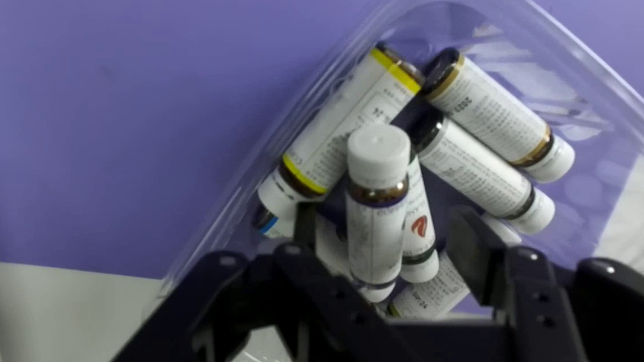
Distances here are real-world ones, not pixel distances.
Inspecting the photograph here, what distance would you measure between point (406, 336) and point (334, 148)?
8.3cm

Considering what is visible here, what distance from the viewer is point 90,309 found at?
0.779 feet

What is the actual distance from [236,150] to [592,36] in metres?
0.17

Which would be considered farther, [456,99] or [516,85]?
[516,85]

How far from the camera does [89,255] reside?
223mm

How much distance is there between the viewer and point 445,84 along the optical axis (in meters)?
0.17

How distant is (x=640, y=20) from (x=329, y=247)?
17.6 cm

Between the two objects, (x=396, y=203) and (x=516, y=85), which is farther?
(x=516, y=85)

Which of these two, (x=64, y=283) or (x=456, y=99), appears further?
(x=64, y=283)

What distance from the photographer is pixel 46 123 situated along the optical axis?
0.20 metres

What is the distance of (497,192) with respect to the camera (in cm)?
19.3

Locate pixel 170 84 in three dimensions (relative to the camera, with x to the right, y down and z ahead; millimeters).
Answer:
(-71, -45, 193)

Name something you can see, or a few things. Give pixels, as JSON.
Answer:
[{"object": "purple band", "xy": [377, 224]}]

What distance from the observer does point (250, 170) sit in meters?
0.21

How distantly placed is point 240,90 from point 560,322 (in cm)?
15.6

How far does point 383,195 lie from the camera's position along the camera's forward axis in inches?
5.99

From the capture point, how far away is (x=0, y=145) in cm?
19.9

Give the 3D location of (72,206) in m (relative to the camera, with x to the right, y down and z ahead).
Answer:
(-0.129, 0.013, 0.213)
